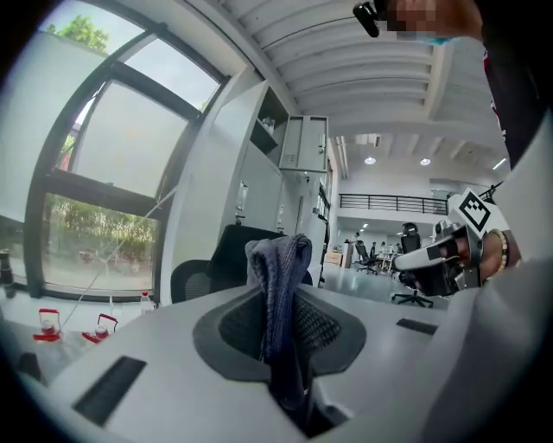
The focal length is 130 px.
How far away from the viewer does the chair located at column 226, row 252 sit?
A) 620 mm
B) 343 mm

B)

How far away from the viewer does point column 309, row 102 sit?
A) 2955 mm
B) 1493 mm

B)

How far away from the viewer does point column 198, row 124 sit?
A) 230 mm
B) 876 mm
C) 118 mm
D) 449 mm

B)

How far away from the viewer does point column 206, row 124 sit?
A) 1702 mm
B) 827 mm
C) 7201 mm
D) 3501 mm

B)

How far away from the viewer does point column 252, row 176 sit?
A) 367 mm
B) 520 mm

B)

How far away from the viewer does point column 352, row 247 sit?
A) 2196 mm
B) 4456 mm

B)

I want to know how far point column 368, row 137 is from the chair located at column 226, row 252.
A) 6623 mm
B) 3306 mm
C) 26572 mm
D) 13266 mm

A)

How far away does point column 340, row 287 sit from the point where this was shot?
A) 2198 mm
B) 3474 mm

A)

